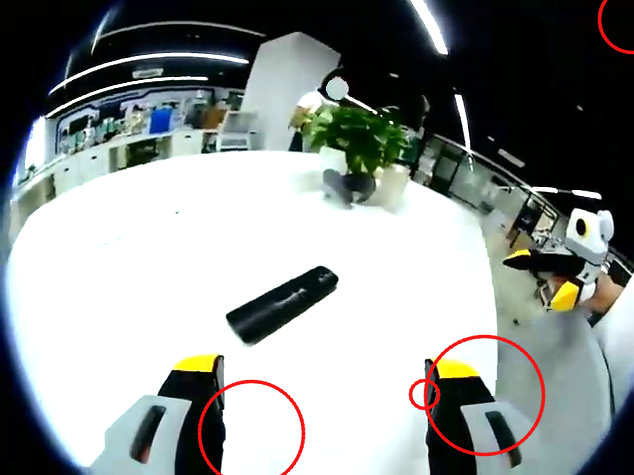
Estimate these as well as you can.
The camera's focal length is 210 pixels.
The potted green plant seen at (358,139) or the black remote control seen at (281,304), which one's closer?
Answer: The black remote control
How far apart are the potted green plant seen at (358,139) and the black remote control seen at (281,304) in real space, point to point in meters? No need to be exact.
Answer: 0.51 meters
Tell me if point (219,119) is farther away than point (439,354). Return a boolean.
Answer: True
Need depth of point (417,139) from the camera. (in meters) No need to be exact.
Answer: 1.51 meters
